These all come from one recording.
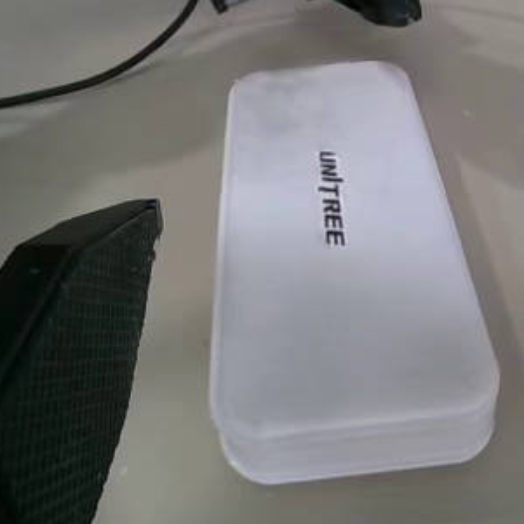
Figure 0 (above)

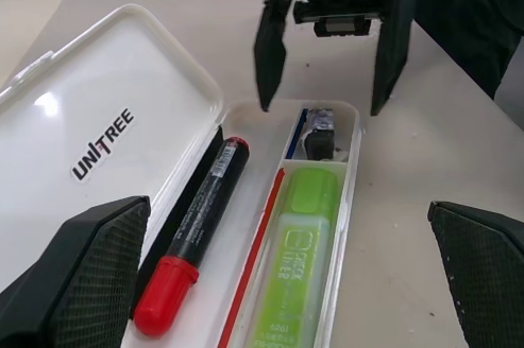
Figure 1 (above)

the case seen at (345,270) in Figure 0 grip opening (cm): 8.3
